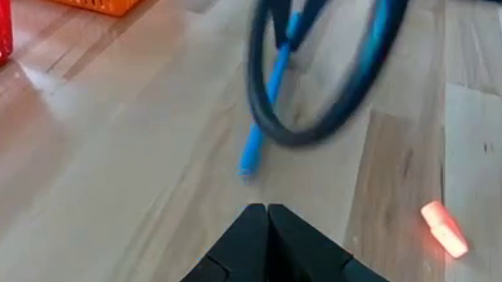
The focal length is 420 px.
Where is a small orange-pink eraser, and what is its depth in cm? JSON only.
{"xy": [443, 228], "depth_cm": 18.5}
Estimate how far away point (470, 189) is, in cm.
21.1
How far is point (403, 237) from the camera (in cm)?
18.9
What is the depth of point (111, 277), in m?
0.17
